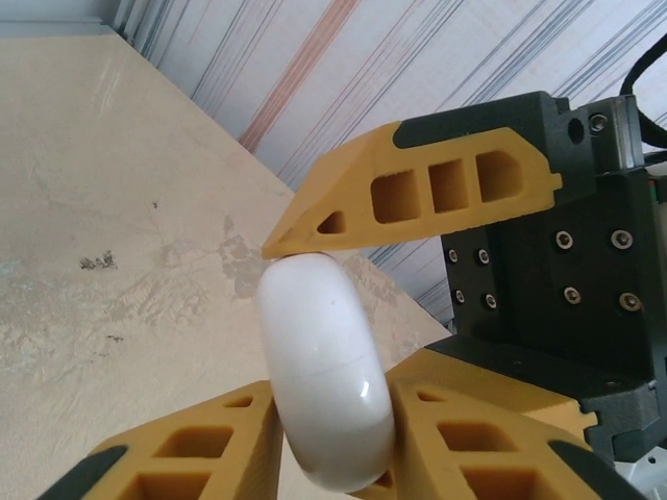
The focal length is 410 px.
which farther pixel 630,334 vs pixel 447,406:
Pixel 630,334
closer to camera (the white case @ 318,345 vs pixel 295,170):
The white case @ 318,345
3D dist pixel 625,261 to the white case @ 318,345:
3 inches
